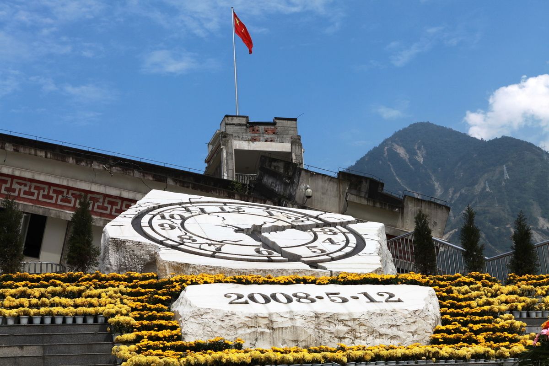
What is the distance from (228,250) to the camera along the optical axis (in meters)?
12.5

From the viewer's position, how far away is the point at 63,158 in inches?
755

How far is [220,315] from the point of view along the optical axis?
897 cm

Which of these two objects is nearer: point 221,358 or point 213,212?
point 221,358

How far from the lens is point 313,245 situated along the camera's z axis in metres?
13.5

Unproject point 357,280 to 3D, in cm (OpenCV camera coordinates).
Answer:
(134, 158, 1128)

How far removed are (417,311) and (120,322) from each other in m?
4.04

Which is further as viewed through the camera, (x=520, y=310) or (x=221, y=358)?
(x=520, y=310)

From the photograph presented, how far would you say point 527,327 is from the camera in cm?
1029

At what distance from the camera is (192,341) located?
28.4 feet

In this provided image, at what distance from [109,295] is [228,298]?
6.32ft

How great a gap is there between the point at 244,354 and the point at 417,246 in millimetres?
8920

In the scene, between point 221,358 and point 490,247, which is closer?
point 221,358

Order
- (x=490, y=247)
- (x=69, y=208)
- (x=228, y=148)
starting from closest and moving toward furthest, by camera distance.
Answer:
(x=69, y=208), (x=228, y=148), (x=490, y=247)

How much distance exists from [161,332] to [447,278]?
19.9 feet

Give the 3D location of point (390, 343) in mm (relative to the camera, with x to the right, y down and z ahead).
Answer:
(1559, 2170, 9398)

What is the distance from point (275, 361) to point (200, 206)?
24.7ft

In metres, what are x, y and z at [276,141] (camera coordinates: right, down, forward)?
(0.09, -1.86, 31.38)

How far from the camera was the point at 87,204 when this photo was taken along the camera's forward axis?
16.0 metres

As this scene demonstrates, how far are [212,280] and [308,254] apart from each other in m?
2.69

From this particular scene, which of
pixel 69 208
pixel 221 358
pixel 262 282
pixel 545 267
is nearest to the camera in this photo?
pixel 221 358

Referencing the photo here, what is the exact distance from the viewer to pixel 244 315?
9.02 m

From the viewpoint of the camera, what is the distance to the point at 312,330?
9.14 m
